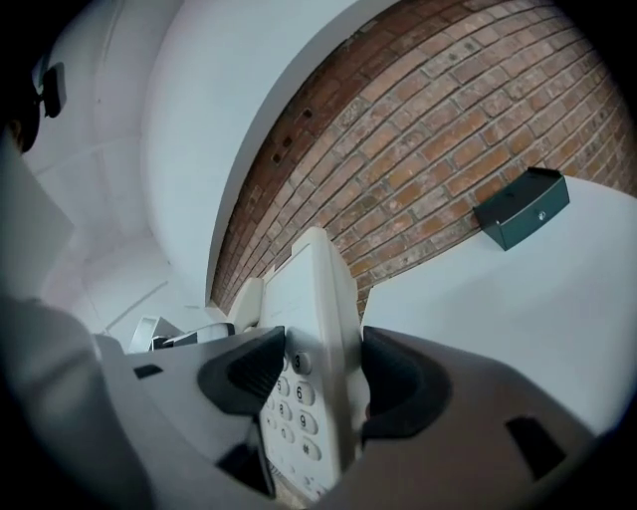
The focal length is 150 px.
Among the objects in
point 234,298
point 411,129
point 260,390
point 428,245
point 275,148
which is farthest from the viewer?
point 234,298

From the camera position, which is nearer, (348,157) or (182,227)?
(348,157)

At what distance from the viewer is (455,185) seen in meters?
0.317

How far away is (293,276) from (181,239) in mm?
1463

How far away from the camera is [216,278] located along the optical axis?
1379mm

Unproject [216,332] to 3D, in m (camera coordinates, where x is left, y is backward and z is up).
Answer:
(0.110, -0.130, -0.081)

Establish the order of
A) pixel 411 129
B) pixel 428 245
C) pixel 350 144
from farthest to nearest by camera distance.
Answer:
pixel 428 245
pixel 350 144
pixel 411 129

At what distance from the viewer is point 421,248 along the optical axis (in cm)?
44.4

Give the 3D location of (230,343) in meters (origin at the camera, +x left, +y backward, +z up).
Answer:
(0.045, -0.062, -0.044)

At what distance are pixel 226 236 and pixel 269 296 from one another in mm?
986

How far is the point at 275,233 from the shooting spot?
0.698 meters

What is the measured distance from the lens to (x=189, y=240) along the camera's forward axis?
2.999ft

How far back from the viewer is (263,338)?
76 mm

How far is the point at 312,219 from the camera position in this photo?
57.7 cm

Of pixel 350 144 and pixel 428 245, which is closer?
pixel 350 144

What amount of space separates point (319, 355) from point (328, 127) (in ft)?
1.814

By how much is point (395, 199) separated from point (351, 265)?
295 mm

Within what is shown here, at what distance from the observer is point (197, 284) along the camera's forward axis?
1.373 meters

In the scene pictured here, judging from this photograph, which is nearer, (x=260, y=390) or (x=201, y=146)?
(x=260, y=390)

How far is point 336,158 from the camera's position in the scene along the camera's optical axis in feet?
1.408

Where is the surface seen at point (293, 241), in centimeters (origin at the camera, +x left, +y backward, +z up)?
(12.7, -67.4, 6.3)

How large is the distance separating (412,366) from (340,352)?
3.7 cm

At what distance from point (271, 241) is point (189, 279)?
1.526 m
